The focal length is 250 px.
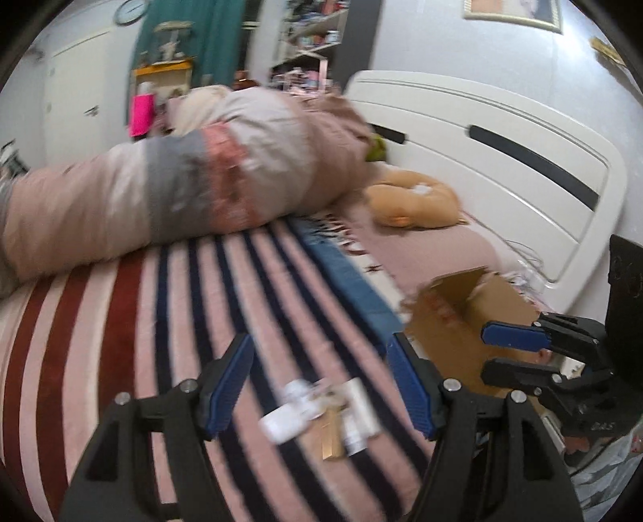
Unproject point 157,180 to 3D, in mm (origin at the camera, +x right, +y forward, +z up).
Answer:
(-344, 411, 193)

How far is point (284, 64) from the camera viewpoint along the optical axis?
1750 millimetres

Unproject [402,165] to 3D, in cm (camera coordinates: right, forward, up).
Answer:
(36.0, 97.8, 47.3)

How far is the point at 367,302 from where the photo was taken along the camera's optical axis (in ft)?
1.580

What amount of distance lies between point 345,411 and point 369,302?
0.788 ft

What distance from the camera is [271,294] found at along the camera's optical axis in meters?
0.462

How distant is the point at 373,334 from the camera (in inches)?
16.52

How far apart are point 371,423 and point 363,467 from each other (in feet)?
0.209

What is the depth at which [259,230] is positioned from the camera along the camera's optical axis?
63.9 cm

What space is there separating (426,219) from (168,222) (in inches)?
24.38

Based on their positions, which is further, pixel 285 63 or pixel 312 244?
pixel 285 63

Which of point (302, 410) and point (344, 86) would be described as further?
point (344, 86)

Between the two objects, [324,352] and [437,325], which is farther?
[324,352]

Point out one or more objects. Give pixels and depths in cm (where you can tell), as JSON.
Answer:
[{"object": "white headboard", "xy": [502, 161], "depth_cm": 58.8}, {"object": "rolled duvet", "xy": [181, 193], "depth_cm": 45.2}, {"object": "tan plush toy", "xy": [414, 205], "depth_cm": 56.5}, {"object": "open cardboard box", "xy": [466, 321]}]

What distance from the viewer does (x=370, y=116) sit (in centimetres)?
109.1

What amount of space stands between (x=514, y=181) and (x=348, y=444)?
837 millimetres

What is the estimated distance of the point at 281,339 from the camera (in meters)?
0.380

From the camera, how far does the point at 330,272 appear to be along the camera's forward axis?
543mm
